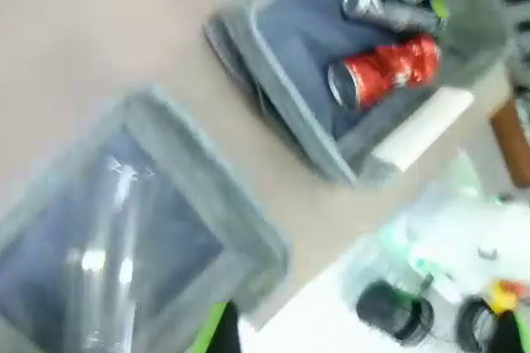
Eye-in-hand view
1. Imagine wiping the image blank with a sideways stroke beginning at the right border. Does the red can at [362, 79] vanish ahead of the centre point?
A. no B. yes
B. yes
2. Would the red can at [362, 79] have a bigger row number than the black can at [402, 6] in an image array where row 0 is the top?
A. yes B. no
A. yes
